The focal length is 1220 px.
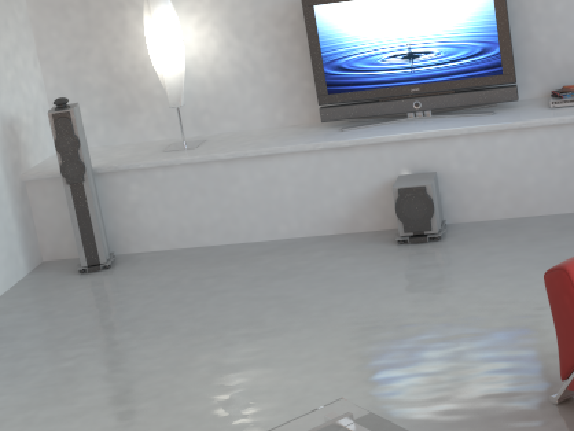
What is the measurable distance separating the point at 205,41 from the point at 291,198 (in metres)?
1.34

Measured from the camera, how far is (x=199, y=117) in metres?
8.81

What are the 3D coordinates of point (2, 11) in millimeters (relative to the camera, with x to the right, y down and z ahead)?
(-1951, -1405, 8494)

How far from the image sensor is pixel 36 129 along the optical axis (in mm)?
8840

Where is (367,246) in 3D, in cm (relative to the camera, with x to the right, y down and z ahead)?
(52, 20, 784)

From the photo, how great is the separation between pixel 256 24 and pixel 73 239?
1.97 m

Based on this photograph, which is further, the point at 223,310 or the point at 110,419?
the point at 223,310

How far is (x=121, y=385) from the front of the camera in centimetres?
636

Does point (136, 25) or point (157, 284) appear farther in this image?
point (136, 25)

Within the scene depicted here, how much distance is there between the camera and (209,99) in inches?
345

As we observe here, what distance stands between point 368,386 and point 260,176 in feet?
8.82

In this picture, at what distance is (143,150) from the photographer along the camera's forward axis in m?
8.68

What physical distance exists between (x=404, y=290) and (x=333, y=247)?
1.07 metres

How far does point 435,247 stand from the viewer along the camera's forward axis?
298 inches

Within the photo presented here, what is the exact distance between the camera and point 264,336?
6.64 m

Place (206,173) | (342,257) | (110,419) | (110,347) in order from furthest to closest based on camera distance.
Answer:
(206,173), (342,257), (110,347), (110,419)

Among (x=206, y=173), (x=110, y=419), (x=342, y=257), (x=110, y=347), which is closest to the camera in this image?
(x=110, y=419)

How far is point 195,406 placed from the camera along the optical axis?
5.93m

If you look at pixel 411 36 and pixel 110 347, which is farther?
pixel 411 36

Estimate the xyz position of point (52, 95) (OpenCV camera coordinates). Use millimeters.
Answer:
(-1703, -882, 9026)

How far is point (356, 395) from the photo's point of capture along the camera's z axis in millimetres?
5722

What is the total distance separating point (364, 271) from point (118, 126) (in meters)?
2.52

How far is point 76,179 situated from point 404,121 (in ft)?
7.24
